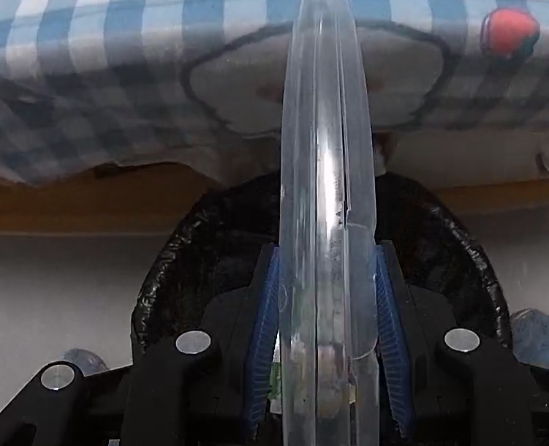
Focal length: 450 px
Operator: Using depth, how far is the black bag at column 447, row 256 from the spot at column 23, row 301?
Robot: 0.566 meters
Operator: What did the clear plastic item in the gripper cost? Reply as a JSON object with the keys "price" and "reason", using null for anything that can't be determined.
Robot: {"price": null, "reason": "The photo doesn't show what the clear plastic item cost, so I can't tell."}
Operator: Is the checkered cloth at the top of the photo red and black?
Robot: No, its checks are blue and white.
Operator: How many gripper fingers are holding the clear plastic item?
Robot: Two gripper fingers are holding it.
